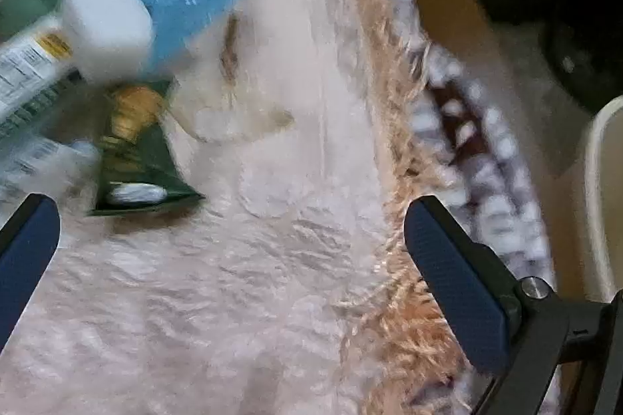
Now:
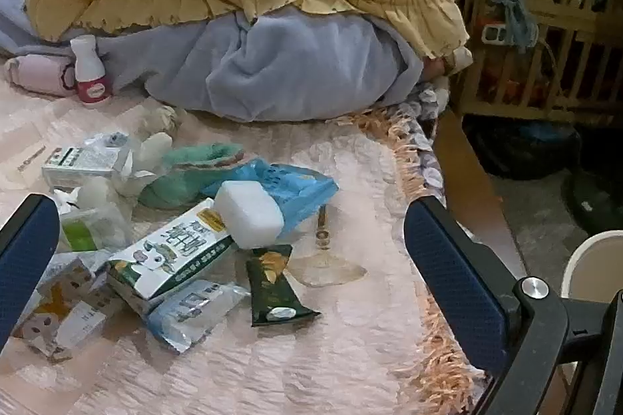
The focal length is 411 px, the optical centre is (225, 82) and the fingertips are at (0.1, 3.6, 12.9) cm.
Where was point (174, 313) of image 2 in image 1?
out of view
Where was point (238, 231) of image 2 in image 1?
[80, 56]
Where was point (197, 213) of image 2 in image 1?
[35, 37]
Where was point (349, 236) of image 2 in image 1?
[268, 62]
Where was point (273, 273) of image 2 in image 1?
[131, 122]
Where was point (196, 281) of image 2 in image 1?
[27, 142]
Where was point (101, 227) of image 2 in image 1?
out of view
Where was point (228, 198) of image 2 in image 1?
[70, 7]
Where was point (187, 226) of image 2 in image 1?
[17, 57]
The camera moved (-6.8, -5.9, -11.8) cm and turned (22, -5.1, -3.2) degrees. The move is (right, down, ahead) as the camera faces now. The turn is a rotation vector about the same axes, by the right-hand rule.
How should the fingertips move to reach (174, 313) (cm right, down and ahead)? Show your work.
Same point in image 1: out of view, so can't triangulate
Depth by eye ≈ 25.9 cm
Right of the camera ≈ -3.7 cm
Down from the camera ≈ 16.5 cm
Offset = (right, down, depth) − fingertips = (-3.7, 16.5, 25.9) − (0.1, 3.6, 12.9) = (-3.8, 12.9, 13.0) cm
Between the fingers? no
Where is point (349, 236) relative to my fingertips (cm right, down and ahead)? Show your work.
Same point in image 1: (268, 62)
Lens distortion: too large to triangulate
Depth by eye ≈ 34.5 cm
Right of the camera ≈ 11.3 cm
Down from the camera ≈ 14.0 cm
Offset = (right, down, depth) − fingertips = (11.3, 14.0, 34.5) − (0.1, 3.6, 12.9) = (11.2, 10.4, 21.6) cm
Between the fingers? no
